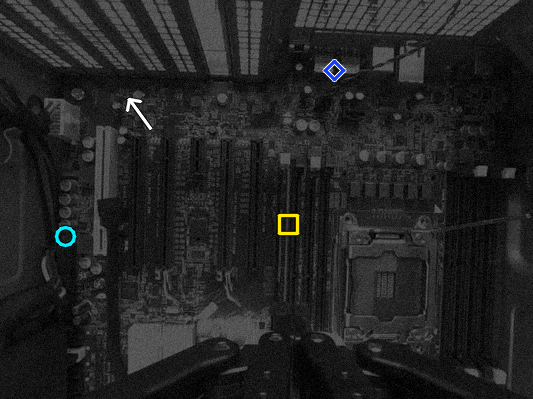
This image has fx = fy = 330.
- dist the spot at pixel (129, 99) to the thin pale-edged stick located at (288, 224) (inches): 5.6
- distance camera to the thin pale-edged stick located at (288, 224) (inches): 9.2
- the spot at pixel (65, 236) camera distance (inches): 9.0
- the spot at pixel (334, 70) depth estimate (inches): 8.9
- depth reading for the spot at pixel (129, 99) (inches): 9.0
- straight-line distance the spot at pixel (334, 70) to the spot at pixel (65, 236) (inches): 8.7
